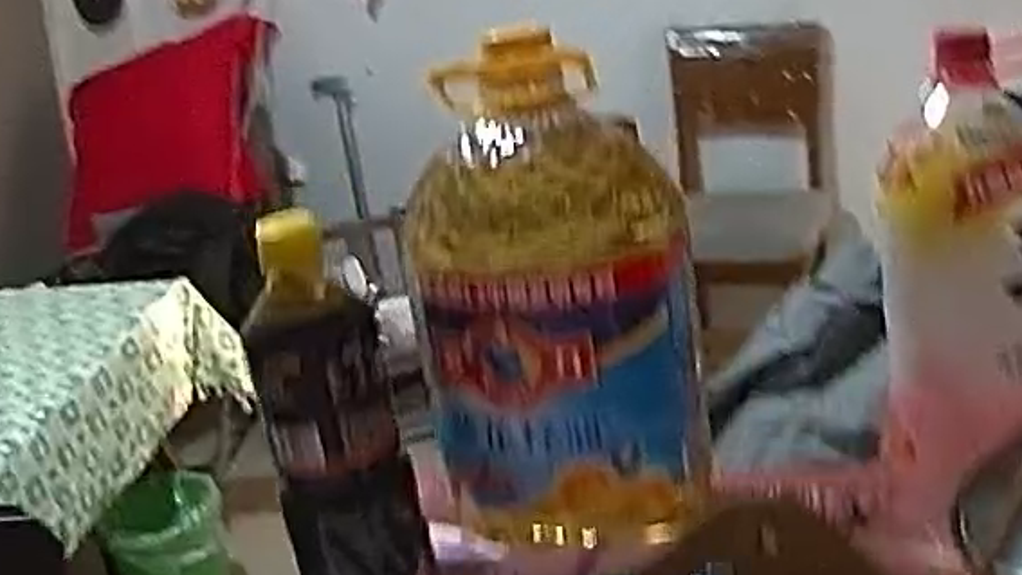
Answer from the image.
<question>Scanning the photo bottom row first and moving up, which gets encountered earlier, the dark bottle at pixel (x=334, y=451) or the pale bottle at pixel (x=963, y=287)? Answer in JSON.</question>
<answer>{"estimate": "the dark bottle"}</answer>
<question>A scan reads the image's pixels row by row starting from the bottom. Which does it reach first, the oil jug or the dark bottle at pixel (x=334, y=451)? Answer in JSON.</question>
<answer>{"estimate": "the dark bottle"}</answer>
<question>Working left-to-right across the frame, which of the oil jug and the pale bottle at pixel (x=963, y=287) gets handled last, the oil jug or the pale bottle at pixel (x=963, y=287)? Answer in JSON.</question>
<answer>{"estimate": "the pale bottle"}</answer>
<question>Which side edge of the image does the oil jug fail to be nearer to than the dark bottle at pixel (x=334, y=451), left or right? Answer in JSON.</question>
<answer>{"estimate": "left"}</answer>
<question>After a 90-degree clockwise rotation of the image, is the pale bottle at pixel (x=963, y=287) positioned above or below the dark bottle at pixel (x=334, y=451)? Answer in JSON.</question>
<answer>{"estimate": "below"}</answer>
